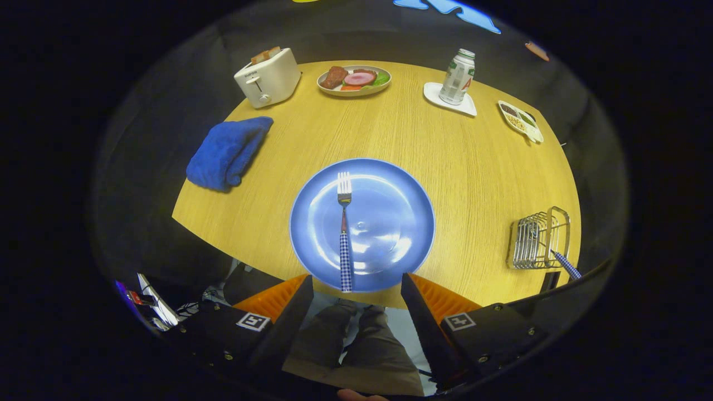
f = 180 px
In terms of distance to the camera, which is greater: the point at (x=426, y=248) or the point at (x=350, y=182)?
the point at (x=350, y=182)
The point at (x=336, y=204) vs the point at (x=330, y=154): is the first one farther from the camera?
No.
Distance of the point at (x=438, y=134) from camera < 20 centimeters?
No.
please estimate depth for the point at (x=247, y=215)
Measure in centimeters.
Roughly 29.9 centimeters from the viewpoint.
